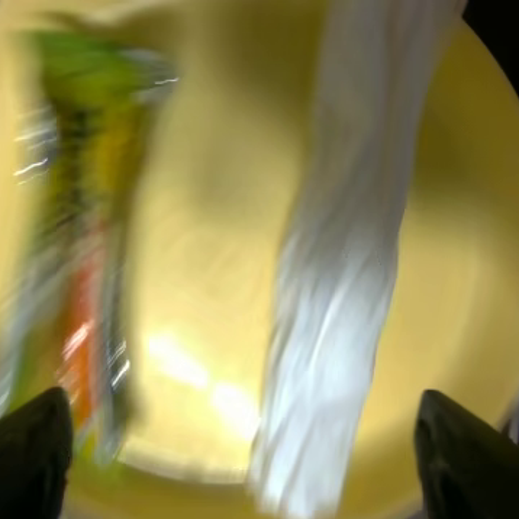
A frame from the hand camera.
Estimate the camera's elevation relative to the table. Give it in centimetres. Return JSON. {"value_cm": 14.8}
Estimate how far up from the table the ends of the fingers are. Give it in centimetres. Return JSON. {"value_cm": 6.6}
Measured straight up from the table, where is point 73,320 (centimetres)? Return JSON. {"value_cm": 1.7}
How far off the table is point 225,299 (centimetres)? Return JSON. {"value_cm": 0.0}
